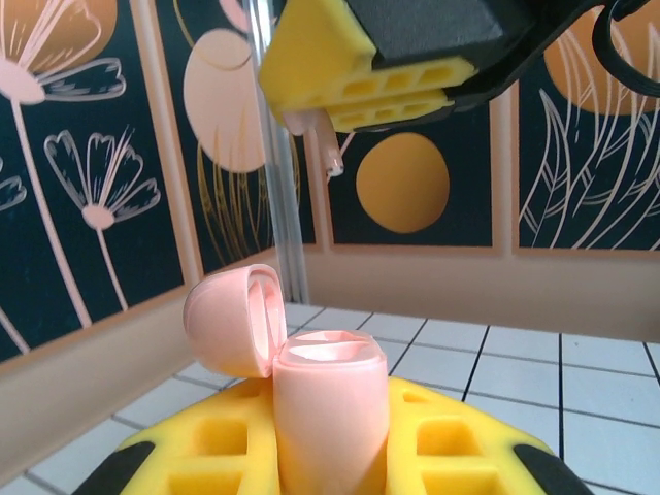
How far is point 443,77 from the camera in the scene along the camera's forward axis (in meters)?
0.13

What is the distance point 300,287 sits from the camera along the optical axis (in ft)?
2.94

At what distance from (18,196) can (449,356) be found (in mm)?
572

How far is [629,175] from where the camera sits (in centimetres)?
57.9

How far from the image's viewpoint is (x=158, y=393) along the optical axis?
0.56m

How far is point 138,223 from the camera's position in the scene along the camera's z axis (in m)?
0.59

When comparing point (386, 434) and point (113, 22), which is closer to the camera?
point (386, 434)

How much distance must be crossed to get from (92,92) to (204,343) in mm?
576

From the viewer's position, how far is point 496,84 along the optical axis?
14.5cm

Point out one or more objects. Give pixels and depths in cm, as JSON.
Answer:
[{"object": "earbud", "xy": [328, 145], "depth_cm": 13.4}, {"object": "open charging case", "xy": [320, 392], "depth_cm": 6.2}]

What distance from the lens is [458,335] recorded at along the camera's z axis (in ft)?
2.07

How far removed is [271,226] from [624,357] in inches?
24.94

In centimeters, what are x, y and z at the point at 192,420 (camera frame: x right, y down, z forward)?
(-2.3, 2.9, 6.8)

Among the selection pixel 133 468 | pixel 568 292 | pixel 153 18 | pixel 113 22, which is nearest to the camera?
pixel 133 468

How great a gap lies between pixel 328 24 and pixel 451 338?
58.2 centimetres

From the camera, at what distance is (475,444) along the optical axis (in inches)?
2.48

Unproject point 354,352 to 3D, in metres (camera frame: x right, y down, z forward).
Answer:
(0.005, 0.019, 0.075)

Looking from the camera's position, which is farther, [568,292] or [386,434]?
[568,292]
